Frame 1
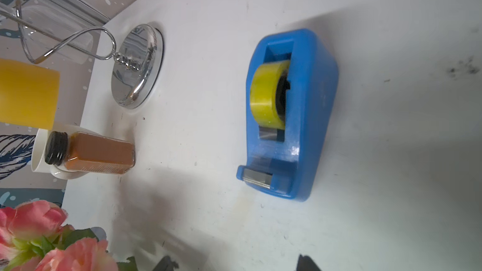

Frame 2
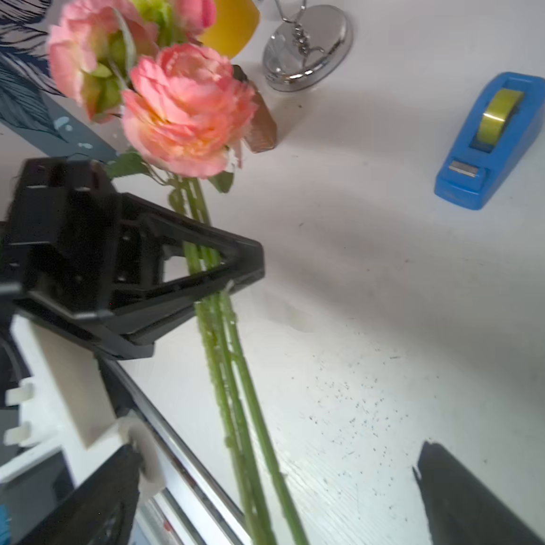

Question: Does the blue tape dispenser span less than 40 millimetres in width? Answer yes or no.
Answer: no

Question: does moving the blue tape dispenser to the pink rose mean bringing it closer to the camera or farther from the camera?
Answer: closer

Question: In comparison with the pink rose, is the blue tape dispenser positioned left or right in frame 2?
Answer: right

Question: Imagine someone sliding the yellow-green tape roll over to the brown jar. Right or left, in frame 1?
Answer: left

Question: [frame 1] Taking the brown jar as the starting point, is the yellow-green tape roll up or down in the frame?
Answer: up

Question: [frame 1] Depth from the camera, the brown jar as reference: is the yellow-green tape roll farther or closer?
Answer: closer

